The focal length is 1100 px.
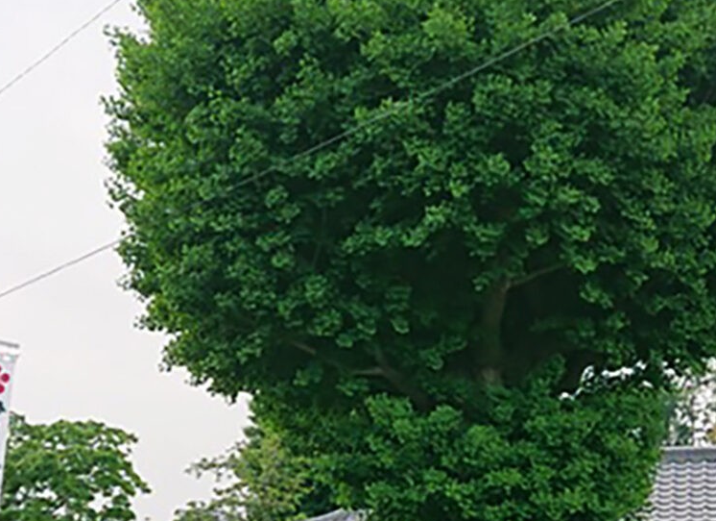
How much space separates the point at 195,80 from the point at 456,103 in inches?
81.1

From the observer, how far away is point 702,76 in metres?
8.70

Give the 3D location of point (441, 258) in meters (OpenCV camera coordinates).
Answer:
(0.68, -0.02, 8.80)

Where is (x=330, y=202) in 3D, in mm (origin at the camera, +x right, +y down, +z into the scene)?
(-202, -432, 8193)

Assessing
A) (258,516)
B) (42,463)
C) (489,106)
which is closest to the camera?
(489,106)

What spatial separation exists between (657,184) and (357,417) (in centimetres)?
311

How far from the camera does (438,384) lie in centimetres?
890

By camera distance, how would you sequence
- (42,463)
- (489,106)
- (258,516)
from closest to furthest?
(489,106) < (258,516) < (42,463)

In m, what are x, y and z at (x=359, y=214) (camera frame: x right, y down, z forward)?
(0.01, -0.35, 8.43)

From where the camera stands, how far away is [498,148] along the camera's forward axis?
7921mm

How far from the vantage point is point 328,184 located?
8.24 m

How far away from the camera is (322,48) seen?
320 inches

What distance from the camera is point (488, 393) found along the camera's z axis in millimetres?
8711

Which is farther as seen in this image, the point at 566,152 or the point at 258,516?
the point at 258,516

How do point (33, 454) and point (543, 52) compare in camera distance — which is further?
point (33, 454)

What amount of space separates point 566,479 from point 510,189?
2.25m

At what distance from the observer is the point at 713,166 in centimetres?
872

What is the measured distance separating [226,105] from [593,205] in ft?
9.08

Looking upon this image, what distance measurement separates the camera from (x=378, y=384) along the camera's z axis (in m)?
9.46

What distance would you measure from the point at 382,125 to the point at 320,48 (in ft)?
2.81

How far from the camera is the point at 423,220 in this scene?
7.84 m

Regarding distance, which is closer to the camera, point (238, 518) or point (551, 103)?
point (551, 103)

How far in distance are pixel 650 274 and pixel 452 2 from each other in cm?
265
